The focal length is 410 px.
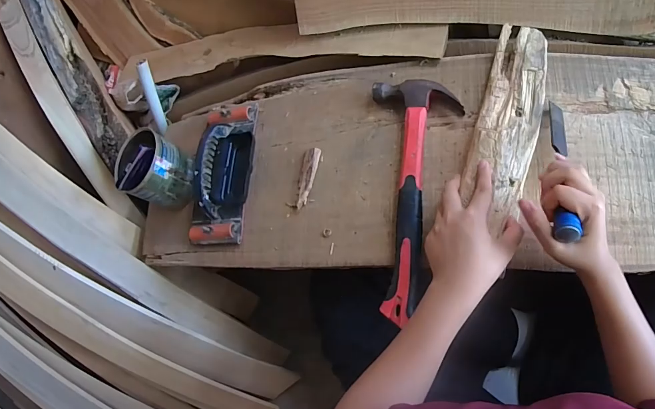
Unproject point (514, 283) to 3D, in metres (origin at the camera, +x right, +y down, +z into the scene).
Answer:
(0.307, 0.131, 0.620)

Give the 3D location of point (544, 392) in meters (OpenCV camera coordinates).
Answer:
(0.318, 0.290, 0.512)

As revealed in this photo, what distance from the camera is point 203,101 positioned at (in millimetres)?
763

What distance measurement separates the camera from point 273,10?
0.692 metres

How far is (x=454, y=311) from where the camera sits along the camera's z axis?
0.401 meters

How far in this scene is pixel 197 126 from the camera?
69.4 cm

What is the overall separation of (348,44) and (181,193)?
35.2cm

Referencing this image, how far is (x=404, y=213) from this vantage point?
49.9cm

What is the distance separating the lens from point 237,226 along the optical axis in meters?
0.607

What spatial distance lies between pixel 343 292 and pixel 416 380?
0.232 m

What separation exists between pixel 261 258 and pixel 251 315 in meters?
0.373

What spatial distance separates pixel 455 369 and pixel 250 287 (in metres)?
0.489

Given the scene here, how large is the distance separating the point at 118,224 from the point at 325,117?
16.83 inches

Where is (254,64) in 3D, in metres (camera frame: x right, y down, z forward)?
(-0.149, -0.260, 0.737)

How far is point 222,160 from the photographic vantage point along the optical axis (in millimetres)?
621

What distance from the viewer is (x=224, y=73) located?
785 mm

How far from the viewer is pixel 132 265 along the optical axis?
26.60 inches

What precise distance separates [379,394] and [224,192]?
1.224 ft
